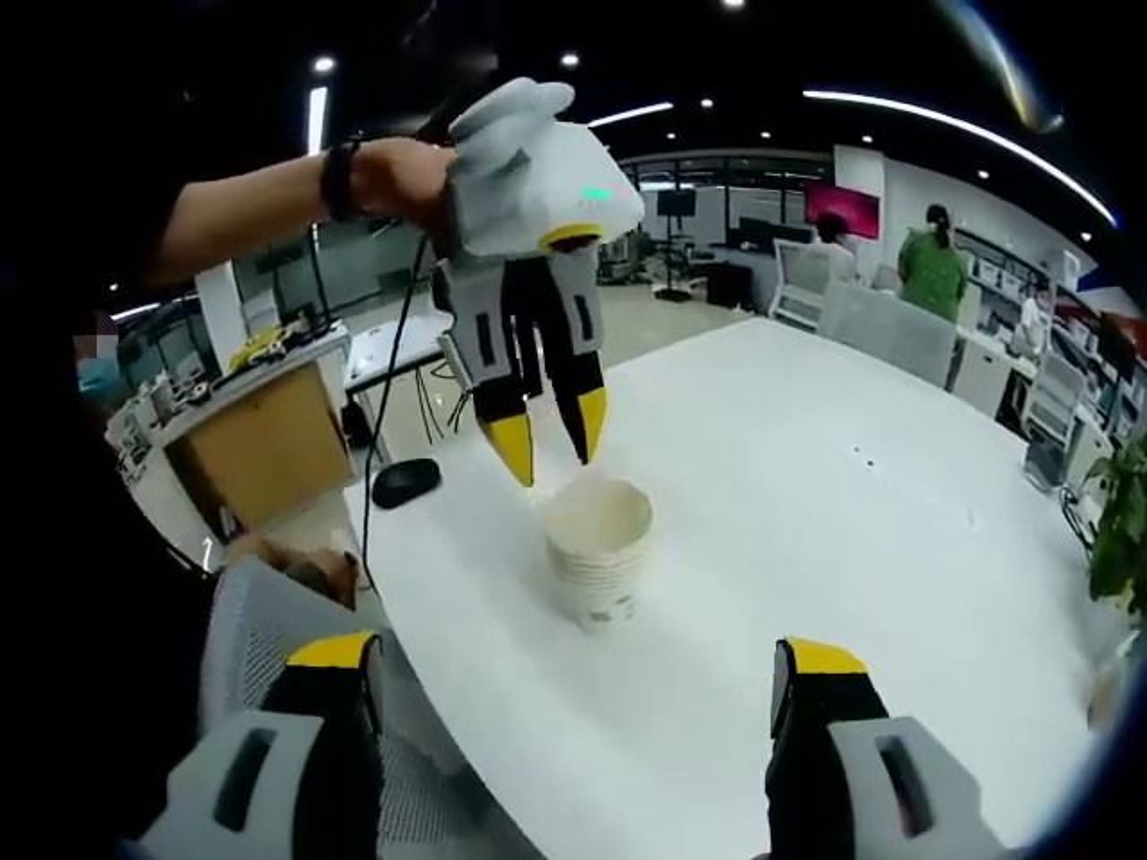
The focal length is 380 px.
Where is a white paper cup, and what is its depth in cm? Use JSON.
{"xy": [599, 518], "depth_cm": 26.1}
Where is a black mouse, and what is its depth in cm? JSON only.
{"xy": [407, 479], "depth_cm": 45.1}
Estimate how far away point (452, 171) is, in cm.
11.2
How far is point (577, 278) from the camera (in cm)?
19.1
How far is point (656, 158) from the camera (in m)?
3.96
